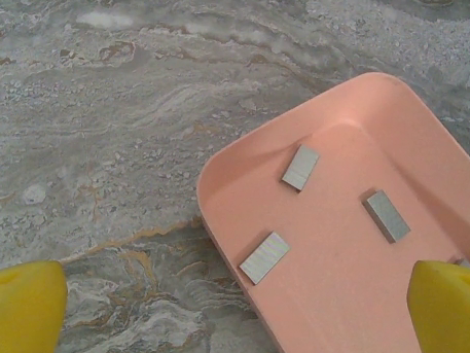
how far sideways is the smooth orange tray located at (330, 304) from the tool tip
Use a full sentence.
The lateral shift required before the jaws line up with the smooth orange tray located at (330, 304) is 4.8cm to the right.
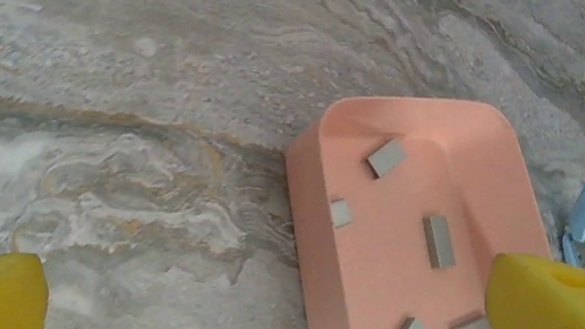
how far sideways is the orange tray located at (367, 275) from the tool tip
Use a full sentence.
The lateral shift required before the jaws line up with the orange tray located at (367, 275) is 5.2cm to the right.
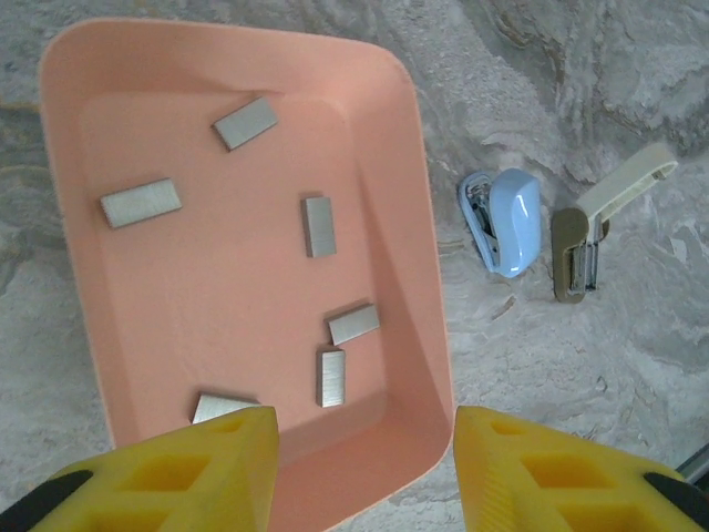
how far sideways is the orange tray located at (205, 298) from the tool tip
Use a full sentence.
The lateral shift required before the jaws line up with the orange tray located at (205, 298) is 6.7cm to the left.
